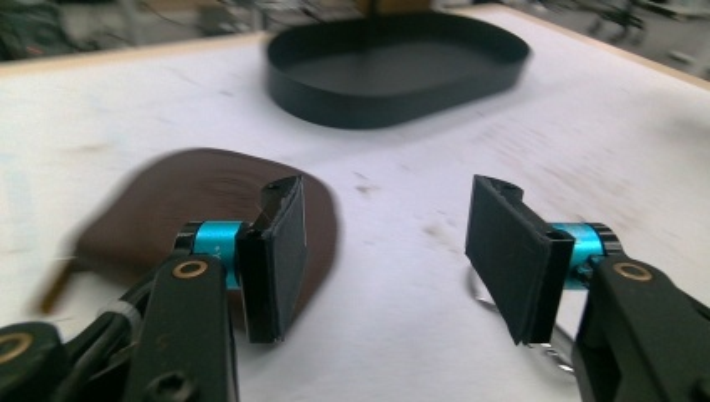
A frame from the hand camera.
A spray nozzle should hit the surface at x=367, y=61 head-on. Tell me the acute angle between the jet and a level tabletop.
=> 88 degrees
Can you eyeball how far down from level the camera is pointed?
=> 43 degrees
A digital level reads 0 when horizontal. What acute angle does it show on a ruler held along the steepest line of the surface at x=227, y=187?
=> 1 degree
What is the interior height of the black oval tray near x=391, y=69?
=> 2.8 cm
